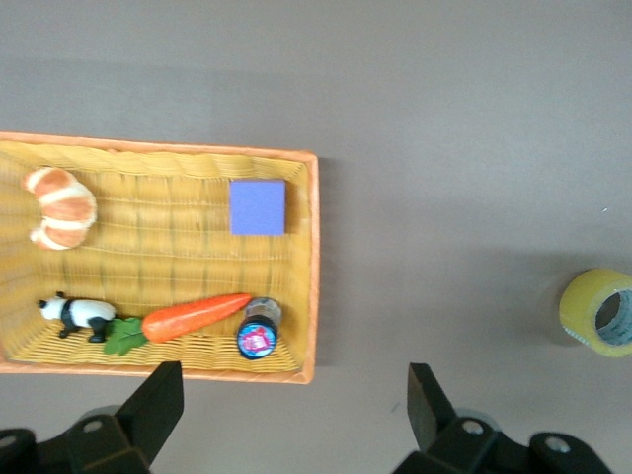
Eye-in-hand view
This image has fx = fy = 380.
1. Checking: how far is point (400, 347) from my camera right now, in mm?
That's 545 millimetres.
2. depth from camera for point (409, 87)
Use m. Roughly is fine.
I'd say 0.48 metres.
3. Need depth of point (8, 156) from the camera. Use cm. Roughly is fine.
About 44 centimetres from the camera.
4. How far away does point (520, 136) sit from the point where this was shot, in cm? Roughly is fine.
About 50 centimetres from the camera.
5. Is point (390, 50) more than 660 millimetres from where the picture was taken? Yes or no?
no
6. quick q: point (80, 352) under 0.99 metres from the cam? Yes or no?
yes
